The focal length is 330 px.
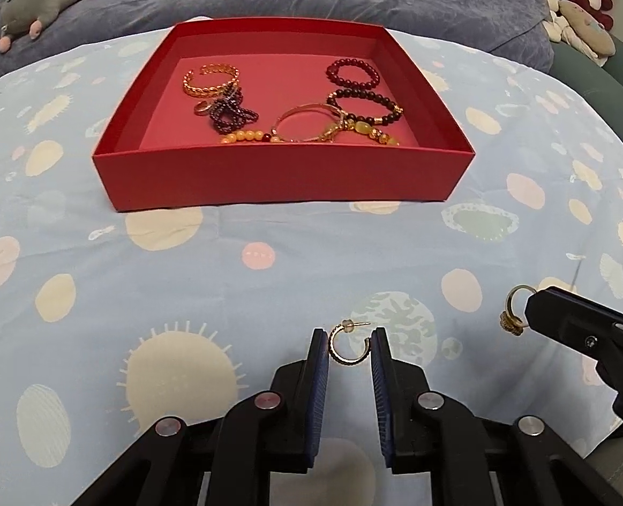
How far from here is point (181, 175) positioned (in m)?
0.18

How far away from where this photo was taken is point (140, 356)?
0.15 metres

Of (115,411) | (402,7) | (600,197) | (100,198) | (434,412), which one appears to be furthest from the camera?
(402,7)

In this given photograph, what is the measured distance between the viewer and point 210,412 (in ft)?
0.47

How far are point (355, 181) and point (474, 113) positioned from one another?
0.736 feet

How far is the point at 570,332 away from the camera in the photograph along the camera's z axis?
0.10 metres

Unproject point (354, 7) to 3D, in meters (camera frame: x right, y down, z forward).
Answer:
(0.098, -0.681, 0.723)

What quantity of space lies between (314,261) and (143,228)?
0.369ft

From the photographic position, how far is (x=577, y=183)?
0.918 ft

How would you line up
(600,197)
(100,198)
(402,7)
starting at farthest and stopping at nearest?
(402,7) → (600,197) → (100,198)

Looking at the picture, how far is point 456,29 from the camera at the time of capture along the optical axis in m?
0.78

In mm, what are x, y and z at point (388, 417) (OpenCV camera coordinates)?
(18, 42, 74)

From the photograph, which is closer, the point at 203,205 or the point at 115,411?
the point at 115,411

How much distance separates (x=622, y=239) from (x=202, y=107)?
0.45 meters

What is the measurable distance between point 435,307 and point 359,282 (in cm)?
4.8

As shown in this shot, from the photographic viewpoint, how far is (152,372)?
5.86 inches

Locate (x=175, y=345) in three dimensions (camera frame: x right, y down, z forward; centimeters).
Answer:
(-7.2, 4.8, 15.8)

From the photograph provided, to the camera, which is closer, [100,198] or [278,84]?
[100,198]

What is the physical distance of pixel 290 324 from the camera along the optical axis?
6.76 inches

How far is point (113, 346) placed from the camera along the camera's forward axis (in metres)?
0.15

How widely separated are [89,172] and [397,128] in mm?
266

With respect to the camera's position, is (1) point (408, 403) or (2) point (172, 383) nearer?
(1) point (408, 403)

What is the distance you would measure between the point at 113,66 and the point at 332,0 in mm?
673
